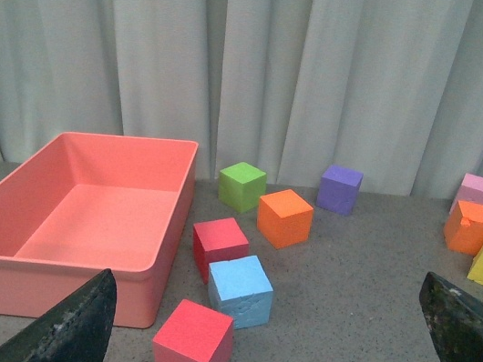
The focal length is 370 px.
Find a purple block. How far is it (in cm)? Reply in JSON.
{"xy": [340, 182], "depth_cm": 62.0}
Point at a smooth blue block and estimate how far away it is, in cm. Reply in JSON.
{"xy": [239, 285], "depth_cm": 40.9}
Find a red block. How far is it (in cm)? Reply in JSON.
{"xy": [192, 344], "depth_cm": 33.7}
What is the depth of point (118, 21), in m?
0.580
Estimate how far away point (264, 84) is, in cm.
62.7
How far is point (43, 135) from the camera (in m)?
0.727
